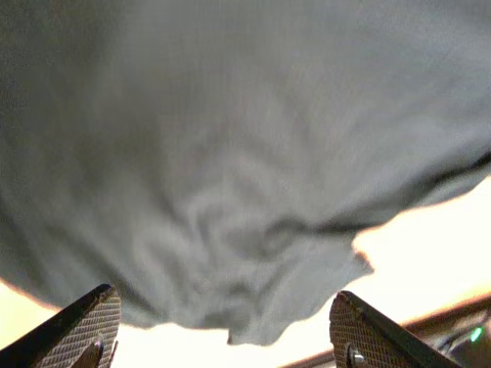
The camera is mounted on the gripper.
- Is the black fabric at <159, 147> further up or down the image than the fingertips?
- Up.
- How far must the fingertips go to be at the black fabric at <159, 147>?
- 0.115 metres.
